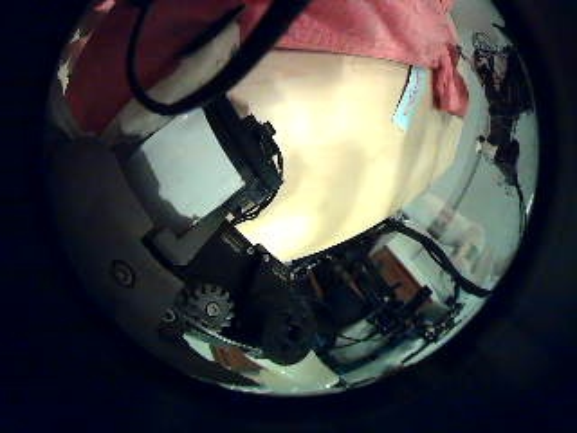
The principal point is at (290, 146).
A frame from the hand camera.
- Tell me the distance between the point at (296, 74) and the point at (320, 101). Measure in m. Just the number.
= 0.025
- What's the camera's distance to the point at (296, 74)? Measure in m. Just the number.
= 0.080
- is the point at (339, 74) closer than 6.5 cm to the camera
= No.
